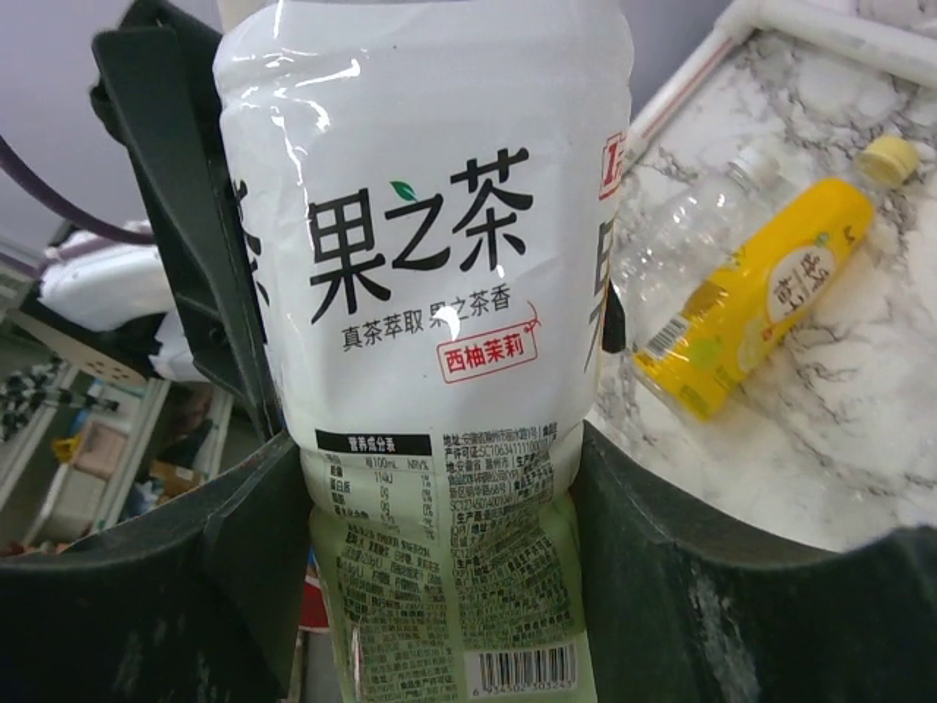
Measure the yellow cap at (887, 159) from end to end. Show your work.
True span ≈ 3.2 cm
Opposite edges: (871, 143), (907, 179)
Span in the image = √((907 − 871)² + (179 − 143)²) = 51 px
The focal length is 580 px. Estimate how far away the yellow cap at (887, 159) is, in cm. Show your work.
Depth = focal length × true span / span in the image = 580 × 3.2 / 51 = 36.4 cm
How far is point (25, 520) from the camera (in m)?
1.883
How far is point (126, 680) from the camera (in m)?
0.053
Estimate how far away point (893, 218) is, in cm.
36.7
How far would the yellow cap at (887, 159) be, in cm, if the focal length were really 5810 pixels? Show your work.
Depth = focal length × true span / span in the image = 5810 × 3.2 / 51 = 364.5 cm
